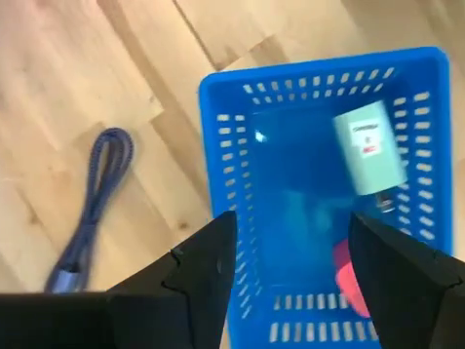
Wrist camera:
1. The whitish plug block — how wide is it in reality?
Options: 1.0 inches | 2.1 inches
1.0 inches
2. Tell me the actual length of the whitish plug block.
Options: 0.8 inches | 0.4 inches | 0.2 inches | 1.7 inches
1.7 inches
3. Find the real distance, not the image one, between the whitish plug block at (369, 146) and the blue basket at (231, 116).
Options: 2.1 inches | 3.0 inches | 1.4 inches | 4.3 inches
3.0 inches
